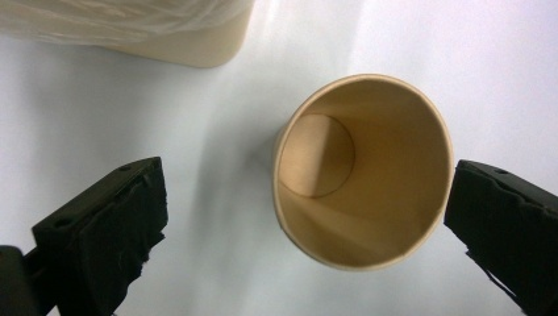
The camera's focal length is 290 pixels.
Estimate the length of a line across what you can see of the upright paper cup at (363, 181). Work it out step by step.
True size ≈ 7.3 cm
Opposite edges: (363, 74), (363, 269)
Apparent size = 269 - 74 = 195 px
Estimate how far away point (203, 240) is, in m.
0.18
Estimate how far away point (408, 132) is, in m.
0.13
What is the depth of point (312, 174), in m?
0.19
